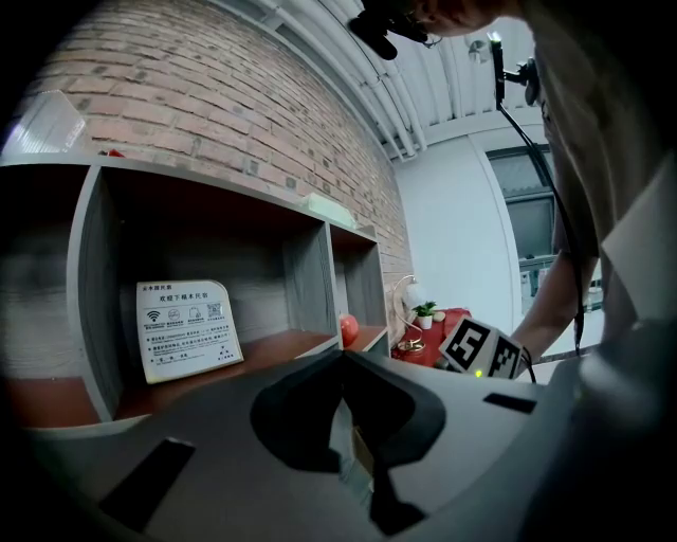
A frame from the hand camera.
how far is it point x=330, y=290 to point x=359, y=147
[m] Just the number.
1.070

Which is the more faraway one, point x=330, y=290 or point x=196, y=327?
point x=330, y=290

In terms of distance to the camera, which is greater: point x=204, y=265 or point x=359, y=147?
point x=359, y=147

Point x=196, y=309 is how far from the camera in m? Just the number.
0.157

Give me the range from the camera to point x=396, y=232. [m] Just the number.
1.293

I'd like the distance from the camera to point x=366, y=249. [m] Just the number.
0.505

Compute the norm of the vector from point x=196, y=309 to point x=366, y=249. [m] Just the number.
0.455

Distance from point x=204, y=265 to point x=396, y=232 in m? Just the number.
1.330

